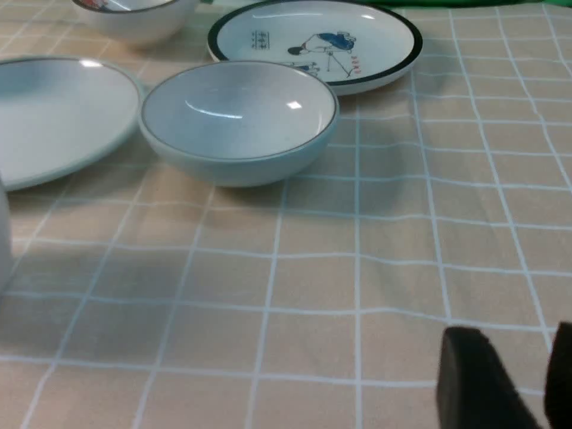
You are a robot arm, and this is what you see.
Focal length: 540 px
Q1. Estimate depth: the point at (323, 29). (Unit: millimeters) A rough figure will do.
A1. 535 mm

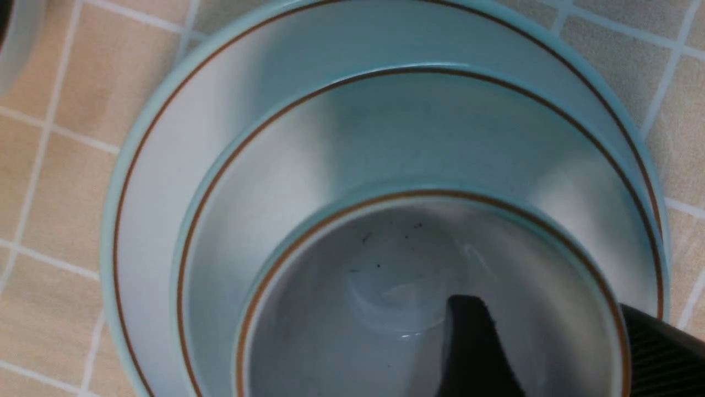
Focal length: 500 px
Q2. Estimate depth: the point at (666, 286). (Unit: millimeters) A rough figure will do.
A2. 166 mm

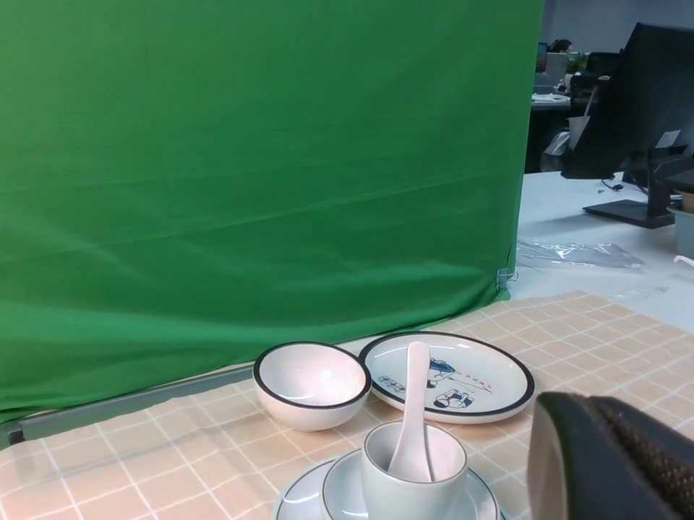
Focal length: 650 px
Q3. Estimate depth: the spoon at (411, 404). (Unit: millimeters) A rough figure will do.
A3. 480 mm

